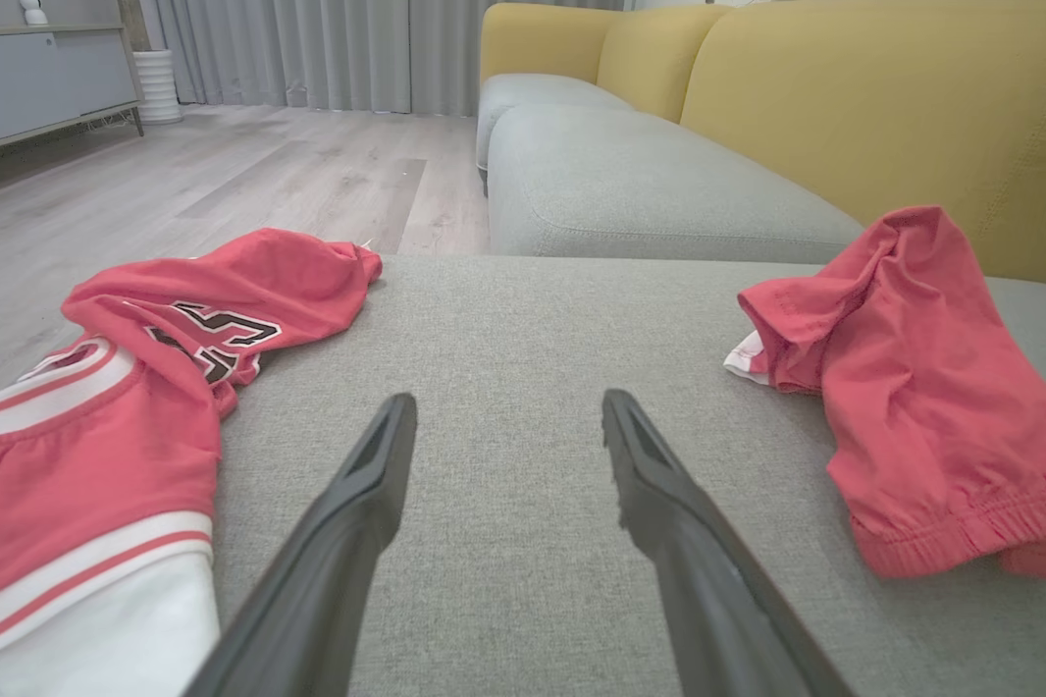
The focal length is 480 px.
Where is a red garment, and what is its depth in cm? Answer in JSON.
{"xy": [970, 479], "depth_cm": 18.6}
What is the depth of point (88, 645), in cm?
14.3
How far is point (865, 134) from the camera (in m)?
0.796
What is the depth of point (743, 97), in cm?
118.7
